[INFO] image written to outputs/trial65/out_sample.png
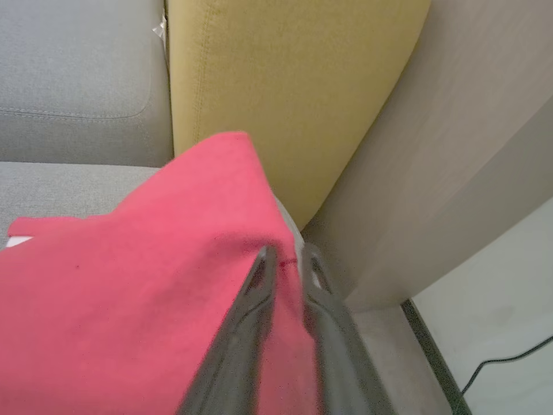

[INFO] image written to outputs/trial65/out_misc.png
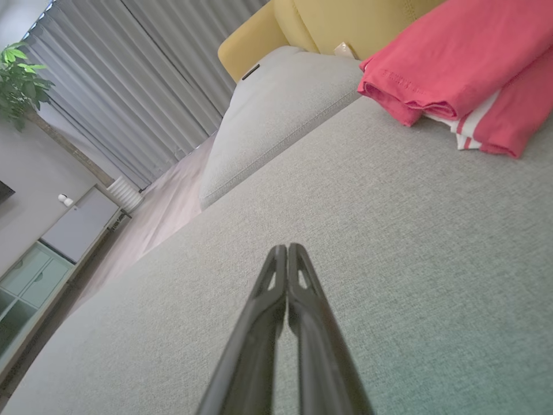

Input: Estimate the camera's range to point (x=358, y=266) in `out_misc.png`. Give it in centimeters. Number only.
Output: 19
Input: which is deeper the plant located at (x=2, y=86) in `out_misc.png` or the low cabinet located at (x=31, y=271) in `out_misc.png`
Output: plant
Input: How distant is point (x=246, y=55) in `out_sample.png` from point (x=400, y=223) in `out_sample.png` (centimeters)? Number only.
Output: 32
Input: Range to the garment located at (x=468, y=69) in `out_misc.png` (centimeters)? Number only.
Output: 20
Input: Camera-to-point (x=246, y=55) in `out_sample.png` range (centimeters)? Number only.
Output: 34
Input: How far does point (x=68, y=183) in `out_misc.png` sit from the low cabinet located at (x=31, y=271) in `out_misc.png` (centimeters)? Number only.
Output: 146
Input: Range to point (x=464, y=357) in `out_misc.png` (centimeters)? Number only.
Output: 12
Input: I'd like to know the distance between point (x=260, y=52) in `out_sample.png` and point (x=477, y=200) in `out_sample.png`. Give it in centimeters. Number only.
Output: 33
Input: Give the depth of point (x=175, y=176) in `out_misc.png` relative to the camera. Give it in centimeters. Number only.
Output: 332
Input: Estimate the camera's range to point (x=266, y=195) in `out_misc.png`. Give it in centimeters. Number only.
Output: 35
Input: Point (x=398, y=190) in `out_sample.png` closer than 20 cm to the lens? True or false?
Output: false
